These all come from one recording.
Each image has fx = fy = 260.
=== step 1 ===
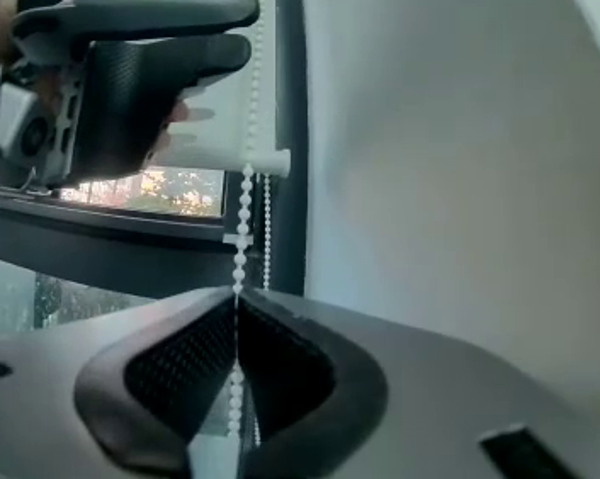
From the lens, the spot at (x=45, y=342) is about 5 cm away.
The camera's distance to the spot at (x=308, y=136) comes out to 24 cm.
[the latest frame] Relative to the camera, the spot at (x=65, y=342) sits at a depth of 5 cm.
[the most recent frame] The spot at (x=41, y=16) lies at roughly 4 cm from the camera.
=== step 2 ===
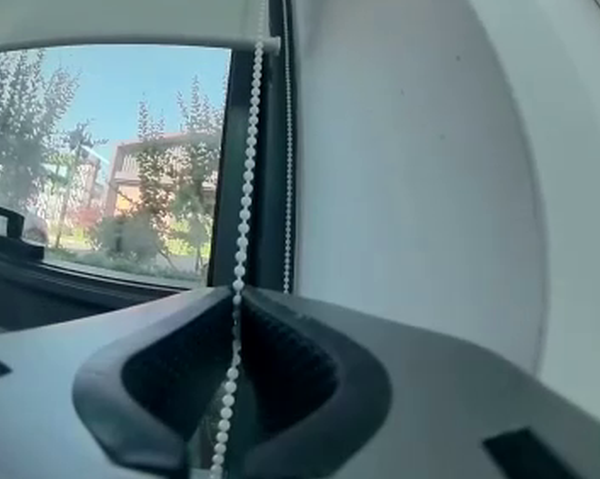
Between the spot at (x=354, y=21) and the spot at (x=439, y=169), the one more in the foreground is the spot at (x=439, y=169).
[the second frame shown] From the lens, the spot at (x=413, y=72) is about 9 cm away.
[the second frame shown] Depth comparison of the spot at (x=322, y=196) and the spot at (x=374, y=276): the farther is the spot at (x=322, y=196).
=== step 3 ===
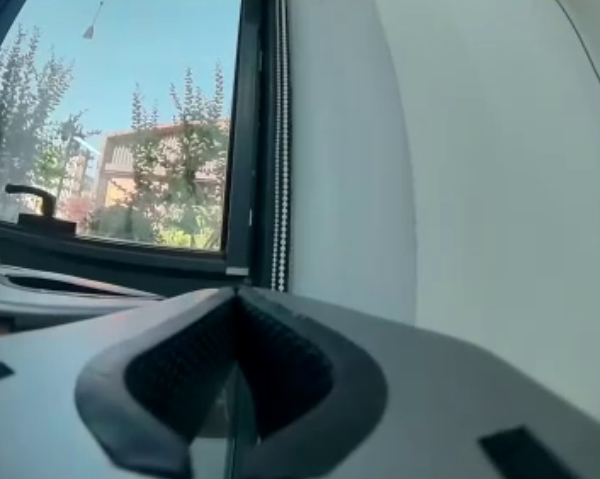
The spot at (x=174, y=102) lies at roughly 35 cm from the camera.
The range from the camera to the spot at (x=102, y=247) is 31 cm.
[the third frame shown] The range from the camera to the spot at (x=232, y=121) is 38 cm.
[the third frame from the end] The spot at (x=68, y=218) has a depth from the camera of 23 cm.
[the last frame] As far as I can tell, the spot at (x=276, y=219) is 34 cm from the camera.
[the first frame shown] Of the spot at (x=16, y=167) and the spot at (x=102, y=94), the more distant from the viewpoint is the spot at (x=102, y=94).
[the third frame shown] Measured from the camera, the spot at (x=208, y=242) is 39 cm away.
